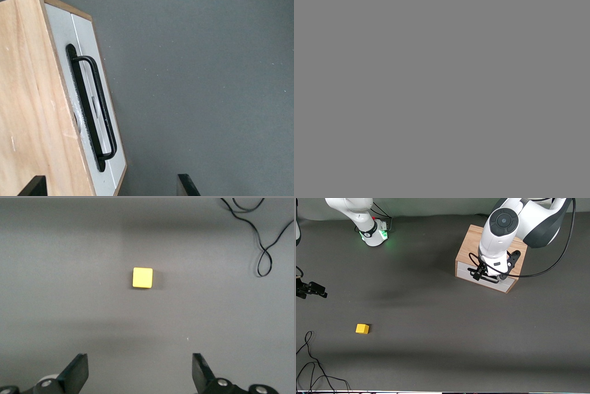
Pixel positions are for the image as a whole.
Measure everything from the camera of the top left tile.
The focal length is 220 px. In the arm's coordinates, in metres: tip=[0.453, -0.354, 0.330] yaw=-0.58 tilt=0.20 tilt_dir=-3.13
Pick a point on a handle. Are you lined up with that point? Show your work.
Handle: at (103, 108)
Going straight down, the gripper lands at: (147, 102)
Gap right in the picture ≈ -0.056 m
Gap up in the picture ≈ 0.021 m (measured in the arm's xy plane; from this camera angle, the point appears below the landing spot)
Picture right, in the arm's axes = (cos(yaw), sin(yaw)) = (cos(-0.58), sin(-0.58)) = (0.836, -0.548)
Picture up, in the arm's axes = (-sin(yaw), cos(yaw)) = (0.548, 0.836)
Move = gap right × picture right + gap up × picture up = -0.056 × (0.836, -0.548) + 0.021 × (0.548, 0.836) = (-0.035, 0.048) m
New position = tip + move = (0.453, -0.354) + (-0.035, 0.048) = (0.418, -0.306) m
Distance to move = √((-0.035)² + 0.048²) = 0.059 m
Lined up (within 0.02 m)? 0.059 ≥ 0.02, so no
